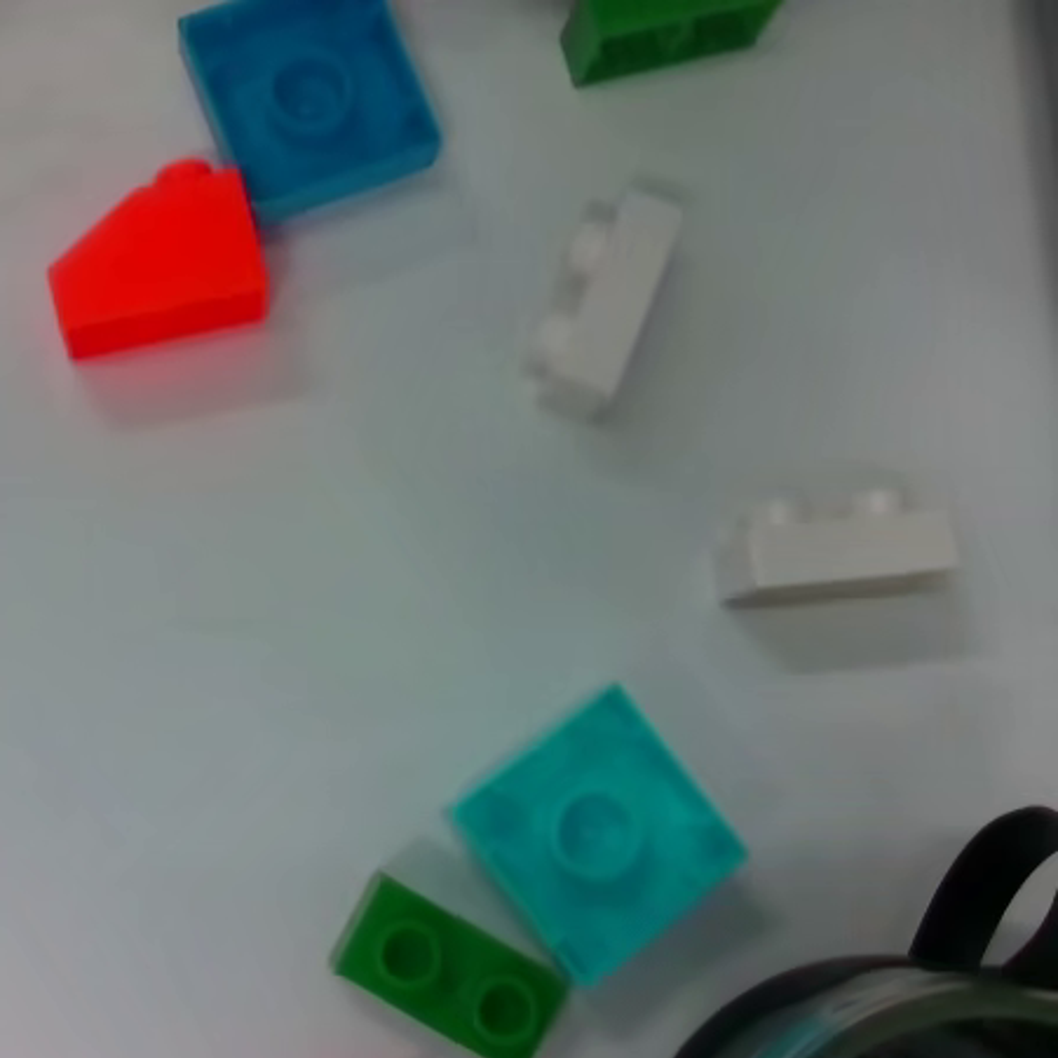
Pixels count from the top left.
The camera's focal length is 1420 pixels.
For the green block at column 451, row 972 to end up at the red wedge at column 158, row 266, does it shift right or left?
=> left
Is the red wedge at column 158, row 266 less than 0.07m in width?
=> Yep
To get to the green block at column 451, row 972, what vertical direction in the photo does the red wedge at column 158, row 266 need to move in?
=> down
